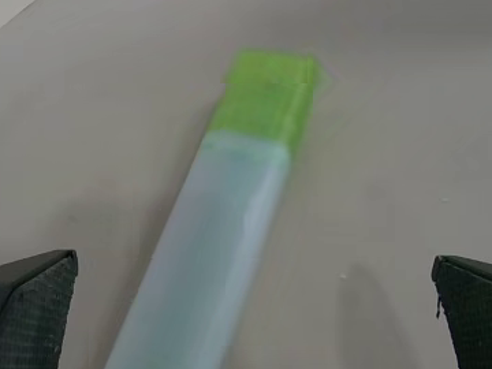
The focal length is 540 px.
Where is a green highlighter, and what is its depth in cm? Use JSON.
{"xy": [175, 335], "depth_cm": 12.9}
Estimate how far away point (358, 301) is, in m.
0.133
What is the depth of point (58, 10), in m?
0.227
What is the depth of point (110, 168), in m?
0.169
